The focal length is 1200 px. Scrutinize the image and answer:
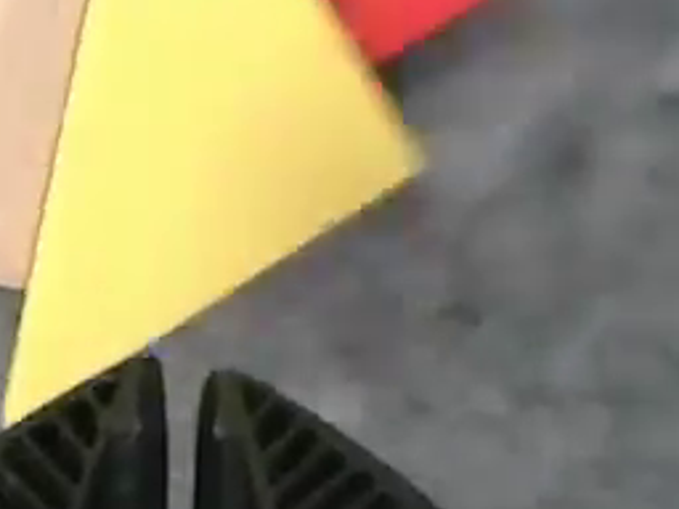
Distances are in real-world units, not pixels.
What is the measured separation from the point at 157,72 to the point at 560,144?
0.064 metres

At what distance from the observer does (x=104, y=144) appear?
6.40 inches

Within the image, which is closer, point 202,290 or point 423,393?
point 202,290

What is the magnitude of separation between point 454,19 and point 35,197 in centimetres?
6.7

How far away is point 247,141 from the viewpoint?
16.4cm

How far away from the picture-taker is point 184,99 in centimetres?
16.2

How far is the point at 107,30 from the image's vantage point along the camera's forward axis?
160 mm

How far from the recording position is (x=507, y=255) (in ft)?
0.619

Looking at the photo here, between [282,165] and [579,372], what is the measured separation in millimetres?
63

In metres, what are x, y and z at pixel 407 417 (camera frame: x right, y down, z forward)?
(0.010, 0.025, 0.191)

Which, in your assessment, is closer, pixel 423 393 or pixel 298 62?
pixel 298 62

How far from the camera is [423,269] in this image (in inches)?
7.33

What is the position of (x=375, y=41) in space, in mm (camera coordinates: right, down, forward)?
(5, -31, 172)

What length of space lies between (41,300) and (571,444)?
0.288ft

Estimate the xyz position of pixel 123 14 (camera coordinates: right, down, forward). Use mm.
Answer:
(-29, -32, 159)

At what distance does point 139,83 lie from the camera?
6.34 inches

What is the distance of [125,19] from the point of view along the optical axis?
0.523 feet

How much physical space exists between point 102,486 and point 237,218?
6.2 cm

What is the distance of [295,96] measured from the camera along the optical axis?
16.3 centimetres

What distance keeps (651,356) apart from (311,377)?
0.055 m
